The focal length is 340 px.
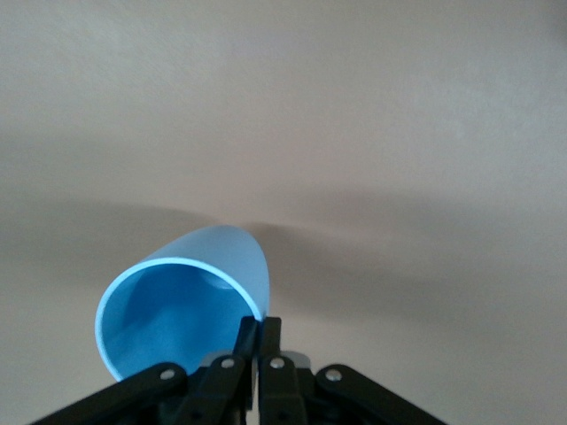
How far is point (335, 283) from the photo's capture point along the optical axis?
32.3 centimetres

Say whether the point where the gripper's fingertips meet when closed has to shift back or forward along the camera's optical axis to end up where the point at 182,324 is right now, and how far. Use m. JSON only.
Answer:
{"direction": "forward", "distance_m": 0.042}

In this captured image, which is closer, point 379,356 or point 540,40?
point 540,40

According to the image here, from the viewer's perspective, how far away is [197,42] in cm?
26.5

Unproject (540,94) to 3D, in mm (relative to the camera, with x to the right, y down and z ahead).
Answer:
(210, -99, 279)

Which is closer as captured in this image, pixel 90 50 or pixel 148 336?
pixel 148 336

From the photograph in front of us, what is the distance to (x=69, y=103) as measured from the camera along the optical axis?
10.86 inches

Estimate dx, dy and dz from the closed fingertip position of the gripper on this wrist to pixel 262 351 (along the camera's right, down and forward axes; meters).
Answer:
(0.002, -0.008, -0.035)

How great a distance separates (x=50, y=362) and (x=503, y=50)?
502mm

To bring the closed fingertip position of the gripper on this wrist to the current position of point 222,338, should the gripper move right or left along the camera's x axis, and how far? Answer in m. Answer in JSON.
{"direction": "left", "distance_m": 0.028}

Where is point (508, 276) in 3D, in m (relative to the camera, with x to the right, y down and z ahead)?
(0.212, 0.060, 0.324)

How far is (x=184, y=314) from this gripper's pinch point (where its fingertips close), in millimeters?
72

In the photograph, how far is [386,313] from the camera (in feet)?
1.091

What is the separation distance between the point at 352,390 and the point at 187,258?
0.085 metres

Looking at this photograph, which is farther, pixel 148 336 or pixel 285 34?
pixel 285 34

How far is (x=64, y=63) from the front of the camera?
0.268m

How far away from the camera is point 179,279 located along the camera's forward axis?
226 millimetres

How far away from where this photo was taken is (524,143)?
0.952 feet

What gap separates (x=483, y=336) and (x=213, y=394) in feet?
1.104

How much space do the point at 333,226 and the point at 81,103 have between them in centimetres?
23.4

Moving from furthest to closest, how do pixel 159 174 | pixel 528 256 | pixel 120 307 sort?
1. pixel 528 256
2. pixel 159 174
3. pixel 120 307

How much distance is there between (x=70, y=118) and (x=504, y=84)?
35.6 centimetres

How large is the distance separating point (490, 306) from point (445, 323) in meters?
0.046

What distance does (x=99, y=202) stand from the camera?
0.298 meters

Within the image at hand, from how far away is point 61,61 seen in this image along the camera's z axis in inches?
10.53

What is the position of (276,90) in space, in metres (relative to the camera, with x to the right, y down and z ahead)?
(-0.007, -0.099, 0.276)

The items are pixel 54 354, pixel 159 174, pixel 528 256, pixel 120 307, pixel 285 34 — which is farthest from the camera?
pixel 54 354
